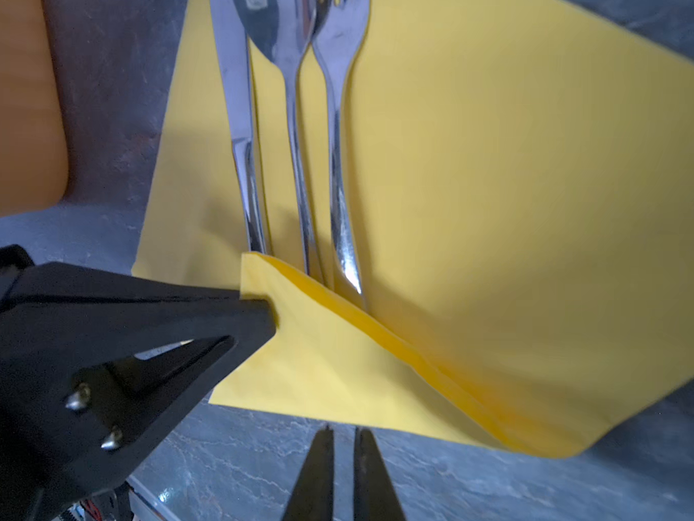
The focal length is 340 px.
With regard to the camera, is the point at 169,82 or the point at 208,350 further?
the point at 169,82

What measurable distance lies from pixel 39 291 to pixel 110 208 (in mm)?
122

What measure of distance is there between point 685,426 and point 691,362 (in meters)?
0.016

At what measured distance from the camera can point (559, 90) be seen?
8.3 cm

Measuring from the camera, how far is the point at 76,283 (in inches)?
4.53

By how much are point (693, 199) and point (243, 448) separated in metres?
0.204

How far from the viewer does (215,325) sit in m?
0.121

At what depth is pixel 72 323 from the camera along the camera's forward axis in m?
0.101

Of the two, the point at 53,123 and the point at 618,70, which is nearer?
the point at 618,70

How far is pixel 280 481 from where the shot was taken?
0.579ft

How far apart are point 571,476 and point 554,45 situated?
11.0 cm

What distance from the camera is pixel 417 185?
10.6 cm

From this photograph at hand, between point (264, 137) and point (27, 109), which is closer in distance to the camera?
point (264, 137)

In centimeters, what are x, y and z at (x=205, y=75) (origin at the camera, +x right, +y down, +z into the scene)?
(-6.0, -7.4, 14.4)

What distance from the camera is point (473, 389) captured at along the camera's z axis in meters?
0.110

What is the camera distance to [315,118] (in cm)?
12.0

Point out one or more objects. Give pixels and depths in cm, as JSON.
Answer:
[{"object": "slim silver metal utensils", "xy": [293, 119], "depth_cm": 12.1}, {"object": "grey tabletop", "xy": [536, 514], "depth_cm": 11.0}]

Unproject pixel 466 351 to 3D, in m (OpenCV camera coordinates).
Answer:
(0.037, 0.026, 0.109)
